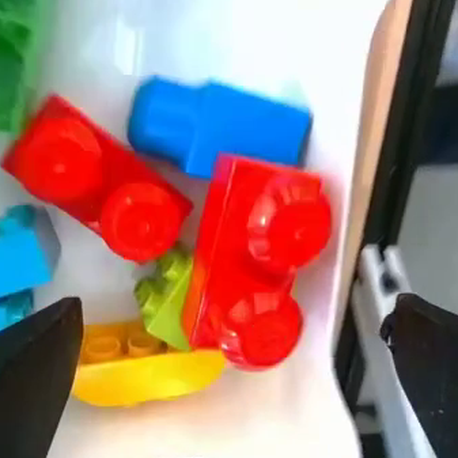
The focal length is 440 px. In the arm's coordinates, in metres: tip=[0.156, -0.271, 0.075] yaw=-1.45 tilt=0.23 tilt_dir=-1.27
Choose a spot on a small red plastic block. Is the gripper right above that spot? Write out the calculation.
Small red plastic block: at (72, 165)
Spot straight below the gripper: (206, 272)
Error right in the image ≈ -0.037 m
Error up in the image ≈ 0.032 m
Image right, in the arm's axes = (cos(yaw), sin(yaw)) = (cos(-1.45), sin(-1.45)) = (0.121, -0.993)
Image up, in the arm's axes = (-sin(yaw), cos(yaw)) = (0.993, 0.121)
Move = error right × image right + error up × image up = -0.037 × (0.121, -0.993) + 0.032 × (0.993, 0.121) = (0.027, 0.041) m
New position = tip + move = (0.156, -0.271) + (0.027, 0.041) = (0.183, -0.230) m
Length of the move = √(0.027² + 0.041²) = 0.049 m
Lined up (within 0.02 m)? 0.049 ≥ 0.02, so no
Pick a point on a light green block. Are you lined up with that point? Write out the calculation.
Light green block: at (159, 291)
Spot straight below the gripper: (206, 272)
Error right in the image ≈ -0.010 m
Error up in the image ≈ -0.018 m
Image right, in the arm's axes = (cos(yaw), sin(yaw)) = (cos(-1.45), sin(-1.45)) = (0.121, -0.993)
Image up, in the arm's axes = (-sin(yaw), cos(yaw)) = (0.993, 0.121)
Move = error right × image right + error up × image up = -0.010 × (0.121, -0.993) + (-0.018) × (0.993, 0.121) = (-0.019, 0.008) m
New position = tip + move = (0.156, -0.271) + (-0.019, 0.008) = (0.137, -0.263) m
Length of the move = √((-0.019)² + 0.008²) = 0.021 m
Lined up (within 0.02 m)? 0.021 ≥ 0.02, so no
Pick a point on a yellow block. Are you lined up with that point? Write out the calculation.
Yellow block: at (132, 370)
Spot straight below the gripper: (206, 272)
Error right in the image ≈ -0.023 m
Error up in the image ≈ -0.045 m
Image right, in the arm's axes = (cos(yaw), sin(yaw)) = (cos(-1.45), sin(-1.45)) = (0.121, -0.993)
Image up, in the arm's axes = (-sin(yaw), cos(yaw)) = (0.993, 0.121)
Move = error right × image right + error up × image up = -0.023 × (0.121, -0.993) + (-0.045) × (0.993, 0.121) = (-0.047, 0.017) m
New position = tip + move = (0.156, -0.271) + (-0.047, 0.017) = (0.109, -0.254) m
Length of the move = √((-0.047)² + 0.017²) = 0.050 m
Lined up (within 0.02 m)? 0.050 ≥ 0.02, so no
